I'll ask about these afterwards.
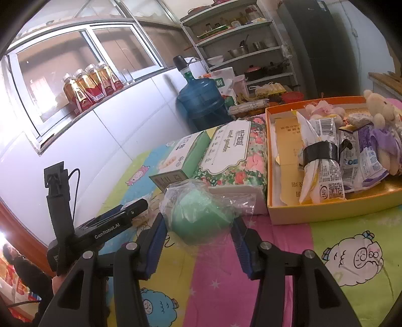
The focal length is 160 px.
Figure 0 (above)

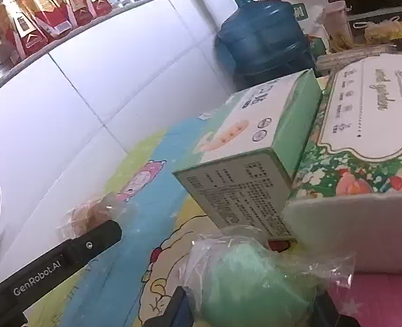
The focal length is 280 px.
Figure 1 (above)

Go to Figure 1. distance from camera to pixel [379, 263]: 10 cm.
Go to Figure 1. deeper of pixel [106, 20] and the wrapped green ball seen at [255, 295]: Pixel [106, 20].
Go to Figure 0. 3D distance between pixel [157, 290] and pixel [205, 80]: 100 cm.
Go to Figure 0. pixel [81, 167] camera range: 39 cm.
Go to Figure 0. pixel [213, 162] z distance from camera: 17 cm.
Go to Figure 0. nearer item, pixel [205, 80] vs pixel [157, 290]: Pixel [157, 290].
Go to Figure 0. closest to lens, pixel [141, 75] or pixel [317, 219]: Pixel [317, 219].
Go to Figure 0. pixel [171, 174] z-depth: 19 cm.
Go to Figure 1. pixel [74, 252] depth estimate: 15 cm.
